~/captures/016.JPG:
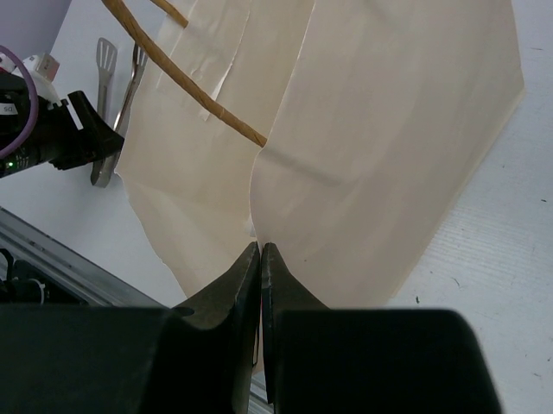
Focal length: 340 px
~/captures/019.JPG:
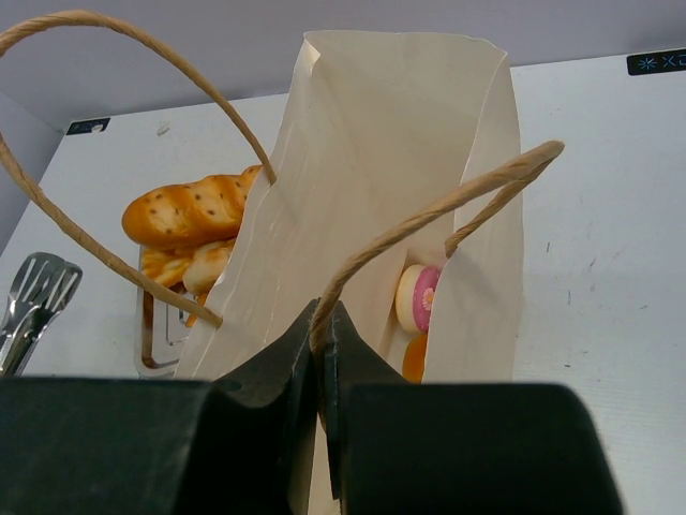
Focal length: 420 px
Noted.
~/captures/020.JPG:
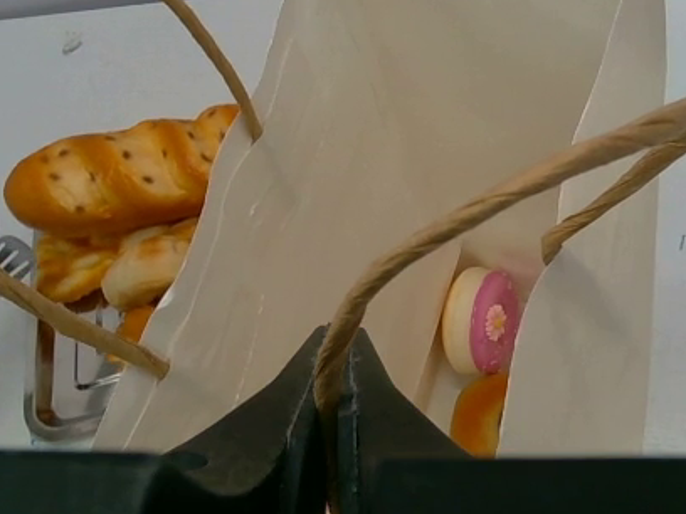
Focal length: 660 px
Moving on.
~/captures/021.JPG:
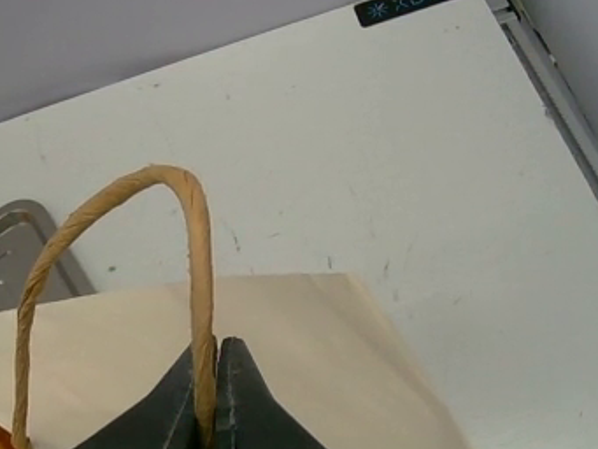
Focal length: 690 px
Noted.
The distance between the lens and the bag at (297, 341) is 52cm.
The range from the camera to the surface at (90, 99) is 70cm.
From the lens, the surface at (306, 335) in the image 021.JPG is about 52cm away.
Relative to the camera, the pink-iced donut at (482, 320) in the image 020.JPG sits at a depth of 39cm.
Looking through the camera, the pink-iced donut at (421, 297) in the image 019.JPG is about 40cm away.
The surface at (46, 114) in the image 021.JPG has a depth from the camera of 70cm.
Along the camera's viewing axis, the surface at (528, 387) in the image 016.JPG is 33cm out.
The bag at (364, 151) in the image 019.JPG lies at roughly 27cm from the camera.
